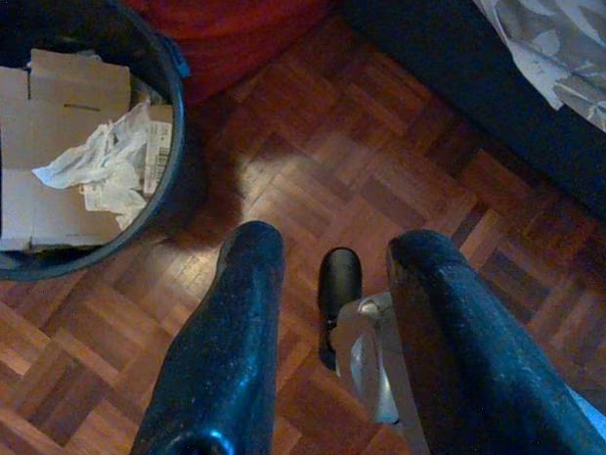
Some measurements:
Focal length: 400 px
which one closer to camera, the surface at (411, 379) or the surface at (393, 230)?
The surface at (411, 379).
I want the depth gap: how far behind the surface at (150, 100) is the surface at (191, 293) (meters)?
0.12m.
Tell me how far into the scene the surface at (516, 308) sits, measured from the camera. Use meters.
0.69m.
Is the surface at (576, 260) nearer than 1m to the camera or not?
Yes.
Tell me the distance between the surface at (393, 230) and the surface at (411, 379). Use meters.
0.61m.
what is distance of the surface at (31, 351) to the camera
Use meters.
0.67m.
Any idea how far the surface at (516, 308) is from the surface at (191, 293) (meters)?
0.56m.
